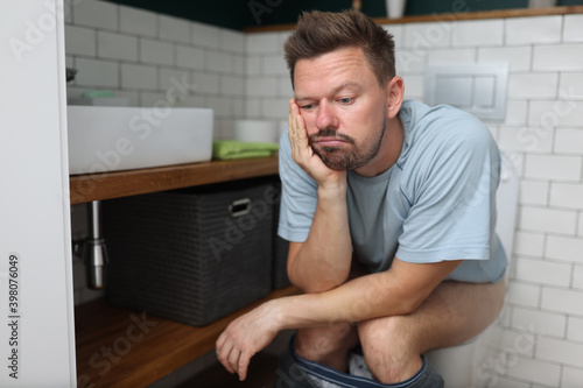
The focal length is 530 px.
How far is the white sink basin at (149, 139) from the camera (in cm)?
127.2
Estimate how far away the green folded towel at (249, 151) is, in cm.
167.5
